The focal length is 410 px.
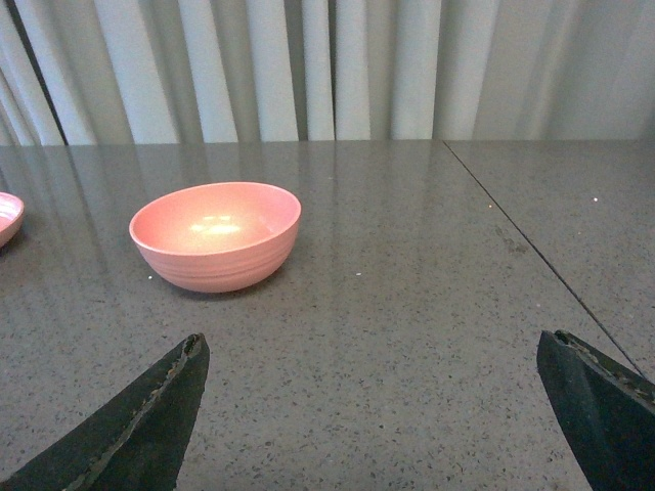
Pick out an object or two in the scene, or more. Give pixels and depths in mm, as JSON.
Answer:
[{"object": "bowl", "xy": [217, 235], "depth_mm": 390}]

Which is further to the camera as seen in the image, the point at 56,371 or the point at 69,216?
the point at 69,216

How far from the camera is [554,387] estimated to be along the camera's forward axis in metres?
0.094

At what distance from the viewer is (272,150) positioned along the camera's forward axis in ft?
2.162

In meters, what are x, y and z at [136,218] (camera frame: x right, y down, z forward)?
(-0.153, -0.026, 0.325)

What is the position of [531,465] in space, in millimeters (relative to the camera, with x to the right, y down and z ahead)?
(101, 107, 200)

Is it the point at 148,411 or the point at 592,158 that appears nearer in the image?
the point at 148,411

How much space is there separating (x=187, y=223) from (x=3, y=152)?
0.522 metres

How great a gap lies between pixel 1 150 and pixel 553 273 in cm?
83.8

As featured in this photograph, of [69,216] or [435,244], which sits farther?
[69,216]

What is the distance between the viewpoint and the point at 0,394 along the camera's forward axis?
243mm

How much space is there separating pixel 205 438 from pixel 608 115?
81.1 cm

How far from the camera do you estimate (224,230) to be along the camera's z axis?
0.393 m

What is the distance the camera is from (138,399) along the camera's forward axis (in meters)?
0.074

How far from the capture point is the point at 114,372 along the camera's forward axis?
25.6cm

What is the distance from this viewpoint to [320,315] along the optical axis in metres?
0.303

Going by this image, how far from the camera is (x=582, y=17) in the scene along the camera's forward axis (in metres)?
0.644

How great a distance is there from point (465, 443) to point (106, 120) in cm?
75.8
